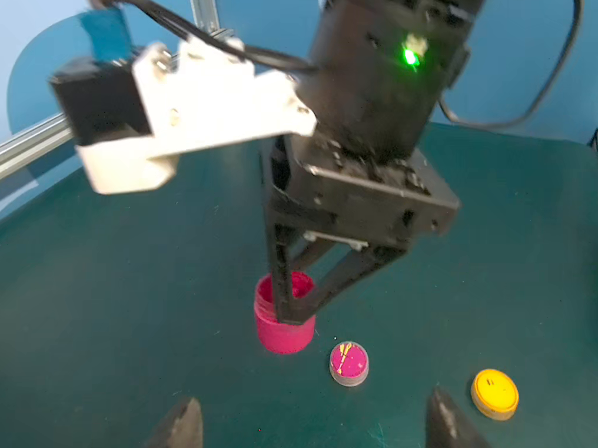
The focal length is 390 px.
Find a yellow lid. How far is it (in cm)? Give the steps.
Location: (492, 388)
Endpoints: (485, 414), (504, 374)
Apparent size = sqrt((504 - 485)**2 + (414 - 374)**2) = 44 px
Actual size ~ 3.3 cm
Distance = focal length * actual size / apparent size = 390 * 3.3 / 44 = 29.2 cm
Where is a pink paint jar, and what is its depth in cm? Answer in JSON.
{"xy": [280, 337], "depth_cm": 19.5}
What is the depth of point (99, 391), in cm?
32.8
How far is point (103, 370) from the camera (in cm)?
34.4
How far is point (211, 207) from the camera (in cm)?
50.2
